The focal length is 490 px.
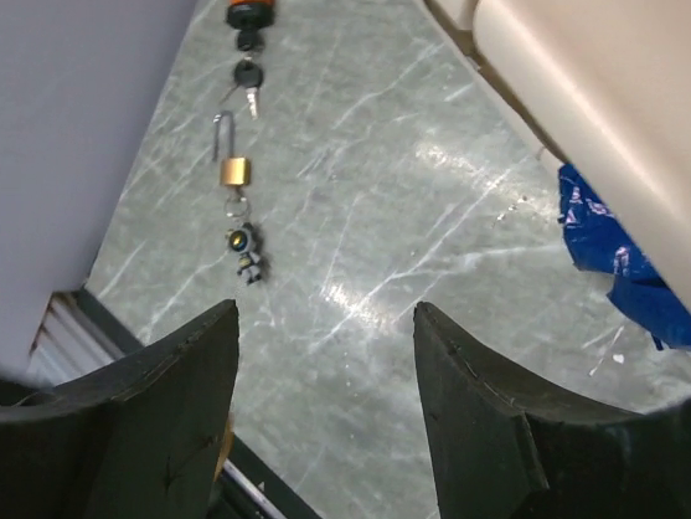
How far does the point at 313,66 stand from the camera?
0.451 m

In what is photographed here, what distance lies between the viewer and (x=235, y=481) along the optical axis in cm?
48.4

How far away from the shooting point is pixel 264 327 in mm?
468

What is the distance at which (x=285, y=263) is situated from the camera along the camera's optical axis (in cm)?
45.9

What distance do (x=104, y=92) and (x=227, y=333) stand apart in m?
0.503

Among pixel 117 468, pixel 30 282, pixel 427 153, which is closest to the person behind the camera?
pixel 117 468

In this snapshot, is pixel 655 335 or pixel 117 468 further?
pixel 655 335

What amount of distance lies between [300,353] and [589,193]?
28.0 cm

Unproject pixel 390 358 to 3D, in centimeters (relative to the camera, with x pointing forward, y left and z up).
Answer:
(40.7, -3.7, -8.2)

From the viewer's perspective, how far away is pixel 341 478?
42.5 centimetres

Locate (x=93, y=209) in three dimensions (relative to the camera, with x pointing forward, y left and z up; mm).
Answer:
(590, 308, 61)

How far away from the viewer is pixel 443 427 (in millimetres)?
105

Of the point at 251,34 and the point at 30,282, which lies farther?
the point at 30,282

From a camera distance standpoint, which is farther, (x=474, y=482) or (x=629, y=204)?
(x=629, y=204)

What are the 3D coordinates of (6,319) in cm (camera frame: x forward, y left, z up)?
(58.2, 40.9, -7.3)

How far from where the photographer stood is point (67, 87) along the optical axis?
1.630 feet

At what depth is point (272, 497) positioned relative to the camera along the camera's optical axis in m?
0.465

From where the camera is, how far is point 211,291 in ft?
1.643

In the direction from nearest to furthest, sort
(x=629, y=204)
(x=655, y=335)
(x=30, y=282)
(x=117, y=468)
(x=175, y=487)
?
(x=117, y=468) < (x=175, y=487) < (x=629, y=204) < (x=655, y=335) < (x=30, y=282)

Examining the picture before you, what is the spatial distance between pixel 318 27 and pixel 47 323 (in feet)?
1.632

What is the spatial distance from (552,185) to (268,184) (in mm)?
255

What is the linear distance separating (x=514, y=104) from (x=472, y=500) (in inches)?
12.00

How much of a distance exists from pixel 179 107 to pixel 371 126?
0.780ft
